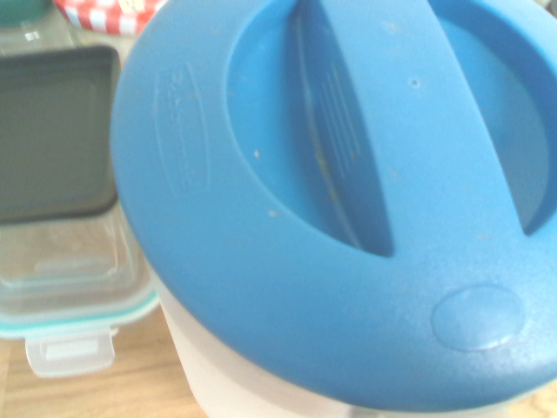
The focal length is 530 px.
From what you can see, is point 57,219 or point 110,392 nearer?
point 57,219

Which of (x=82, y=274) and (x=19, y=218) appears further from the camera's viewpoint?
(x=82, y=274)

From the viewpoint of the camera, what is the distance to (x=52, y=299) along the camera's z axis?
1.078 ft

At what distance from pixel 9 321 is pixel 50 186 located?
0.104m

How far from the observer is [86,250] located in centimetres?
35.0

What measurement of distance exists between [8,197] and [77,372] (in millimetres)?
120

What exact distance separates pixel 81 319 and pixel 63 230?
6.9 centimetres

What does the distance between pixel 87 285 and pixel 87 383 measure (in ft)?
0.258

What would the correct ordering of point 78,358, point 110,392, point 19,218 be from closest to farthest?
point 19,218 → point 78,358 → point 110,392

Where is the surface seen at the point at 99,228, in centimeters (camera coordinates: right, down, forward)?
(-12.2, 1.7, 35.9)

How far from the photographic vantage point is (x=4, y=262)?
34.1 centimetres

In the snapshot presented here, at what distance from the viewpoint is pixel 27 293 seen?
0.330 meters

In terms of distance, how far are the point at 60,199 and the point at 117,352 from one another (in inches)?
6.28

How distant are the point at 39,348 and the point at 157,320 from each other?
0.307 ft

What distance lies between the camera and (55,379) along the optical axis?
366 mm

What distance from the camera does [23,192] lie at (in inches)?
10.45

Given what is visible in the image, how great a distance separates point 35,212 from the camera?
0.254m

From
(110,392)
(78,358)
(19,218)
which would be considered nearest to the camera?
(19,218)

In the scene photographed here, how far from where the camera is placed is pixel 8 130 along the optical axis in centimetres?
29.1

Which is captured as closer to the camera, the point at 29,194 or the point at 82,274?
the point at 29,194

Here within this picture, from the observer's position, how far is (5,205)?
25.9cm

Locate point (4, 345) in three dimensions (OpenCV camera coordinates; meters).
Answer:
(-0.194, 0.099, 0.375)

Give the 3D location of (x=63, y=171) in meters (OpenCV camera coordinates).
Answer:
(-0.112, -0.017, 0.275)
